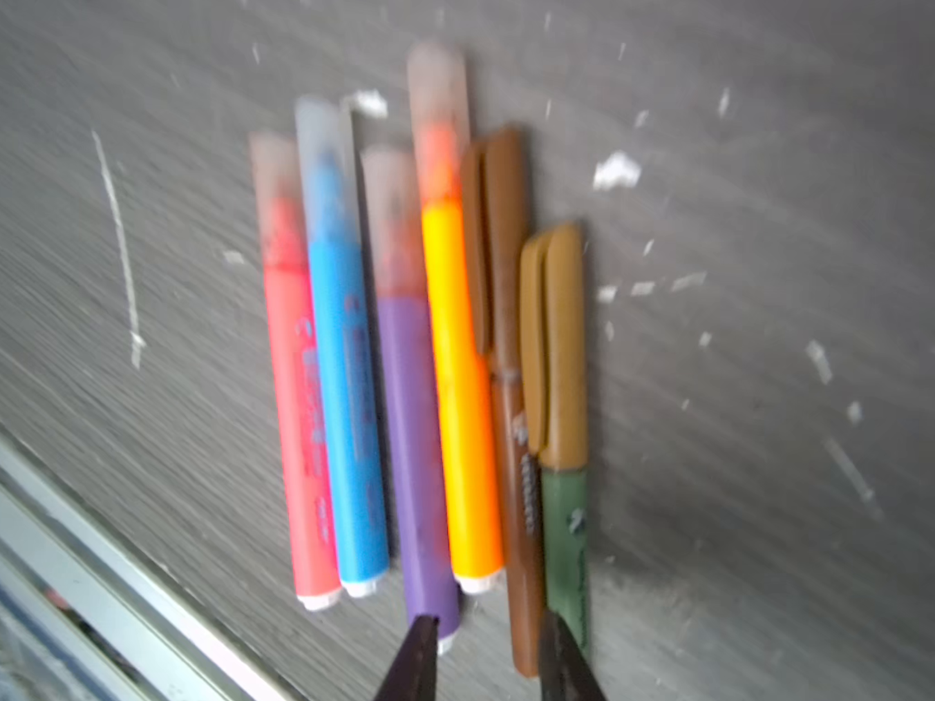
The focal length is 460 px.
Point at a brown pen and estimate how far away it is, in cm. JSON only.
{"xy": [495, 183], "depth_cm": 11.5}
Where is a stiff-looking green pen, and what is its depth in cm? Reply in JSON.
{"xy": [551, 255], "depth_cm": 11.2}
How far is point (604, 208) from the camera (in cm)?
12.0
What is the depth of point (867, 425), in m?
0.109
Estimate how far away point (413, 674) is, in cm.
7.4
